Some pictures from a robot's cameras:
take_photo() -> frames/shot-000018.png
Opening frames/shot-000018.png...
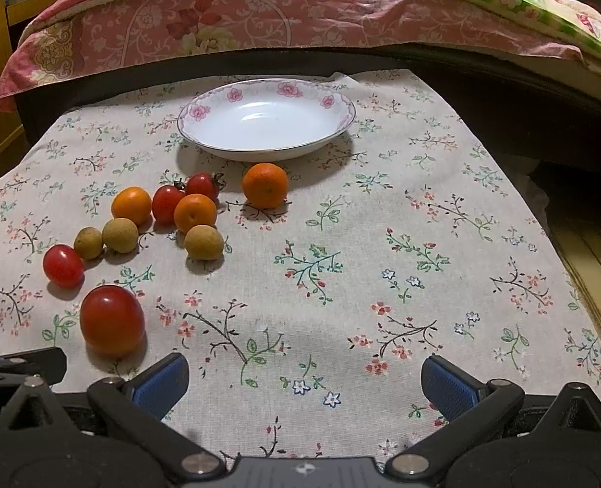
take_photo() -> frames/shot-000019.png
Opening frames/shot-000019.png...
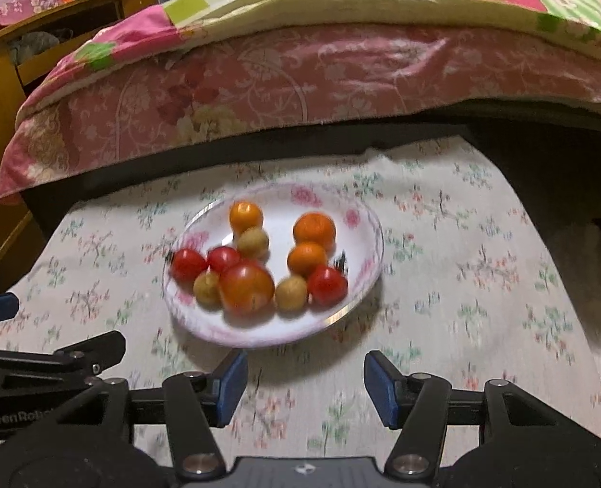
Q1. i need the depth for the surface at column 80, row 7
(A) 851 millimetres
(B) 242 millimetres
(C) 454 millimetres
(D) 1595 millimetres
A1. (A)

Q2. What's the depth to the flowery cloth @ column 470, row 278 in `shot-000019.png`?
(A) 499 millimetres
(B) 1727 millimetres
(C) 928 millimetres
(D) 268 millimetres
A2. (D)

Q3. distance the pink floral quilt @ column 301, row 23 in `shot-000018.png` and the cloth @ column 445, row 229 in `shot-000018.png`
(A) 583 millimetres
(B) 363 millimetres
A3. (B)

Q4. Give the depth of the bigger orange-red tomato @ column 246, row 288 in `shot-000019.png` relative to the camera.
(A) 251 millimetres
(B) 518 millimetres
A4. (A)

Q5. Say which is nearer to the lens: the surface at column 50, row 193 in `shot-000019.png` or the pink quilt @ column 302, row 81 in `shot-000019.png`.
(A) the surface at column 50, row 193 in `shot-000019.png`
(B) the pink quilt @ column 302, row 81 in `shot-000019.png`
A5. (B)

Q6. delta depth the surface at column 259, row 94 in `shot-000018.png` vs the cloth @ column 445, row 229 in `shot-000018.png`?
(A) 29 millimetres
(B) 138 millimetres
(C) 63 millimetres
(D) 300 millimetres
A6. (B)

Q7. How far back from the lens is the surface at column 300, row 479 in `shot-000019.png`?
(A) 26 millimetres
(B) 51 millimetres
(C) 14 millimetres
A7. (B)

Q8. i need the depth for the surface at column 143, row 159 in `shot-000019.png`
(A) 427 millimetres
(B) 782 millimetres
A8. (A)

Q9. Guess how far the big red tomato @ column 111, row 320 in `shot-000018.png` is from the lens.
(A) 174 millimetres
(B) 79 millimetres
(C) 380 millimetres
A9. (A)

